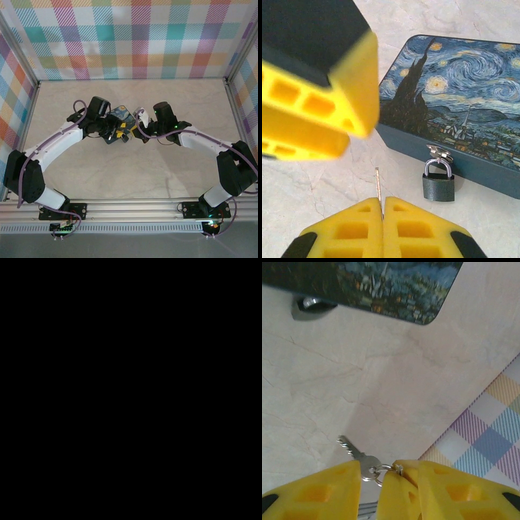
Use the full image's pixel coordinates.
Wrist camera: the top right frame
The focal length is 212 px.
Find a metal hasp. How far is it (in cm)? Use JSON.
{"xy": [440, 153], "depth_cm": 19.3}
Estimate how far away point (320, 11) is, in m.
0.07
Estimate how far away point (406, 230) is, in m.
0.07
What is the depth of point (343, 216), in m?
0.07
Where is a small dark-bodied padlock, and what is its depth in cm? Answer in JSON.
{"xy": [438, 187], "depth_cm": 21.2}
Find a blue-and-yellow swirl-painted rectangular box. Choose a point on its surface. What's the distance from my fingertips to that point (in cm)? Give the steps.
Where the fingertips would meet: at (382, 209), depth: about 9.3 cm
Blue-and-yellow swirl-painted rectangular box: at (468, 102), depth: about 19.0 cm
Ahead = object depth - fingertip depth = 19.0 - 9.3 = 9.7 cm
Right of the fingertips: about 7.9 cm
Down from the fingertips: about -5.9 cm
Total distance = sqrt(ahead^2 + right^2 + down^2) = sqrt(9.7^2 + 7.9^2 + (-5.9)^2) = 13.8 cm
